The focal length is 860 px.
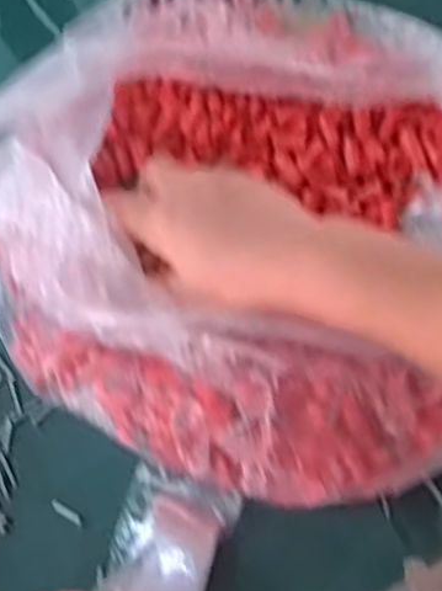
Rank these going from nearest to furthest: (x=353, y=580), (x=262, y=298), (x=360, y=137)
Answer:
(x=262, y=298) → (x=353, y=580) → (x=360, y=137)

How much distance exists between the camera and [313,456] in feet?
1.62

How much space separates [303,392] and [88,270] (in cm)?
13.8

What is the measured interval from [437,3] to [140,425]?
367 mm

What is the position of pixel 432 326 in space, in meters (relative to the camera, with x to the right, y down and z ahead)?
(0.103, 0.016, 0.431)

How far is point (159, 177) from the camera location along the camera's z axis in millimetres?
530

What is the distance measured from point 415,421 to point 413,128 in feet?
0.62

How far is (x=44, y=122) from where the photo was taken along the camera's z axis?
532 mm

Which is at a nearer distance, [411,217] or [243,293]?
[243,293]

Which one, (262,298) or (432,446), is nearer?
(262,298)

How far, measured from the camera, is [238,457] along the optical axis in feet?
1.65

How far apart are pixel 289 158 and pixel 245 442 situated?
19.1cm

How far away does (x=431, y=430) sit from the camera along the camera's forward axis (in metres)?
0.52

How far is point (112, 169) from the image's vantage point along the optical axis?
1.919ft

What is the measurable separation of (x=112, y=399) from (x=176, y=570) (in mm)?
108

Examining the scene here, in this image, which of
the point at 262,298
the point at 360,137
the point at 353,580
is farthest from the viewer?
the point at 360,137

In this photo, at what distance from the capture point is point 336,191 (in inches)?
22.45

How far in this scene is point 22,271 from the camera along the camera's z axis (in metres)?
0.50

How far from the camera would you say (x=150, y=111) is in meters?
0.58

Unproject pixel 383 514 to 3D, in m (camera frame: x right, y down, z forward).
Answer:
(0.097, 0.131, 0.519)

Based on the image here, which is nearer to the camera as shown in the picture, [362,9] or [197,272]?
[197,272]

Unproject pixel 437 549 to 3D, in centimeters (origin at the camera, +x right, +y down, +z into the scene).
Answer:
(13.0, 15.3, 52.0)

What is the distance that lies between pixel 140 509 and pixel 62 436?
69 mm
